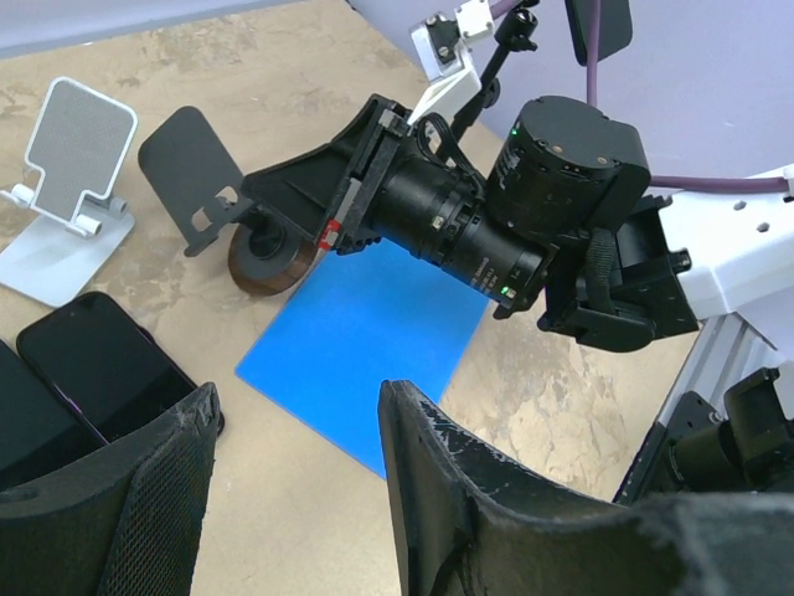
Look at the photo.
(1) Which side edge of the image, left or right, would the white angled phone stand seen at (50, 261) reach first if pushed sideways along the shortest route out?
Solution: left
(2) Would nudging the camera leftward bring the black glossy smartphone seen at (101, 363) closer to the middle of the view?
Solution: yes
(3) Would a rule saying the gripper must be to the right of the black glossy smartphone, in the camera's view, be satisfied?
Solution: yes
